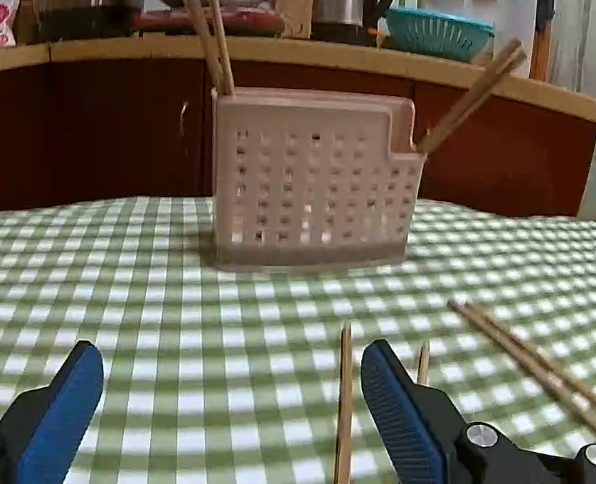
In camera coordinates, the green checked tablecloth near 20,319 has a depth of 27.1 cm.
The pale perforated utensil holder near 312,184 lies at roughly 34.8 cm from the camera.
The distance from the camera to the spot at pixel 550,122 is 66.3 cm.
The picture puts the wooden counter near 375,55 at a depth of 66.2 cm.
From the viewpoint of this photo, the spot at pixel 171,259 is 37.9 cm away.
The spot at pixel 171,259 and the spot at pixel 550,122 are 67.0 cm apart.
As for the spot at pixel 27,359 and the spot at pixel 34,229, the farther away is the spot at pixel 34,229.
